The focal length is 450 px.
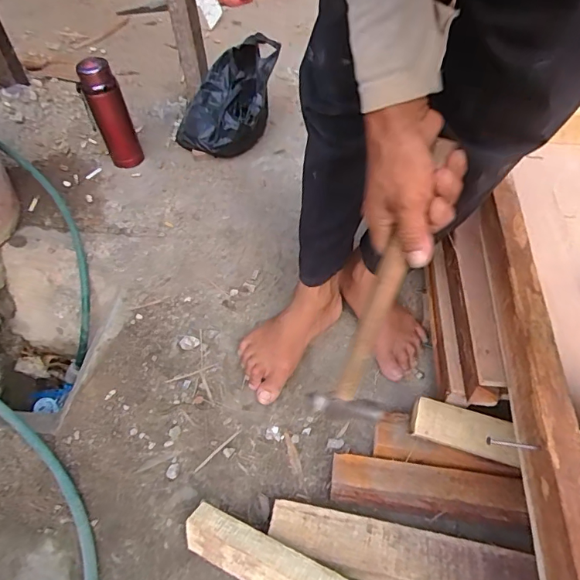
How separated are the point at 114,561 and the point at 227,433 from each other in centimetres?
21.9

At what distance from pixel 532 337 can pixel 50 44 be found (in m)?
1.703

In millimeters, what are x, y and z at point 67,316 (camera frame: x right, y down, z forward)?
(-457, 55, 904)

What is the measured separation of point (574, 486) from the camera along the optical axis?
15.64 inches

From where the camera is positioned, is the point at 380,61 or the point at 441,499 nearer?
the point at 380,61

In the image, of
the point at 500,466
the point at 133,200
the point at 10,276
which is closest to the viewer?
the point at 500,466

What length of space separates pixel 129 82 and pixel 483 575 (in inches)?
57.69

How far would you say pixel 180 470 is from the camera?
2.098 feet

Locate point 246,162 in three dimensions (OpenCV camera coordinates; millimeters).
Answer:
(-107, -311, 1096)

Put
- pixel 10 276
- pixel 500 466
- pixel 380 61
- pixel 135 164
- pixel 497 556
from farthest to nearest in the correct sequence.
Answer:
1. pixel 135 164
2. pixel 10 276
3. pixel 500 466
4. pixel 497 556
5. pixel 380 61

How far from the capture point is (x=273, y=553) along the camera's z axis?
0.515m

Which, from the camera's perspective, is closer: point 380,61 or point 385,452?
point 380,61

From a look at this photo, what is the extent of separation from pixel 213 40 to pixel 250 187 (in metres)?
0.782

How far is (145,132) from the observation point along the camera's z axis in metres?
1.166

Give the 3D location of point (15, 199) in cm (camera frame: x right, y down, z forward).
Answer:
(-59.8, -19.7, 96.5)

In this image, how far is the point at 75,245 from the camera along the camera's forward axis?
0.874 metres

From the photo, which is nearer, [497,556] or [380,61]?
[380,61]

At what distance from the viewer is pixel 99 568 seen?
1.827 feet

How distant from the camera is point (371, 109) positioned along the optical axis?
0.386 meters

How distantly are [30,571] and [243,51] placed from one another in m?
1.101

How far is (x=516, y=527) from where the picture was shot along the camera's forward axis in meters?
0.572

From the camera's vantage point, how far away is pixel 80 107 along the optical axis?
1.247 m

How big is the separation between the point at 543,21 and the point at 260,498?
0.633 meters
